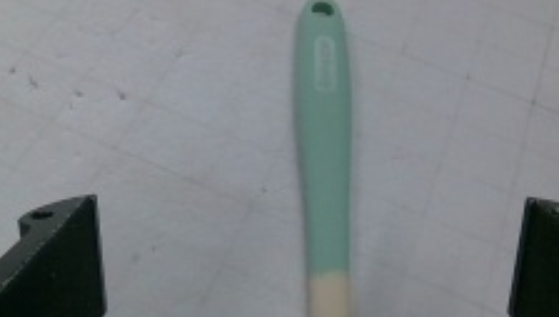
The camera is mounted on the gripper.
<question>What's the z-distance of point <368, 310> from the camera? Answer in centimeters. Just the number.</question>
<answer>14.9</answer>
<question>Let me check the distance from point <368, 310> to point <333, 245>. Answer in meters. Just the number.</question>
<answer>0.021</answer>
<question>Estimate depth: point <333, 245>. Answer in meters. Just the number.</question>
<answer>0.156</answer>
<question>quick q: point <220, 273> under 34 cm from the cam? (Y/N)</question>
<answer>Y.</answer>
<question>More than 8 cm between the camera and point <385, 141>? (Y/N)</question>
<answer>Y.</answer>
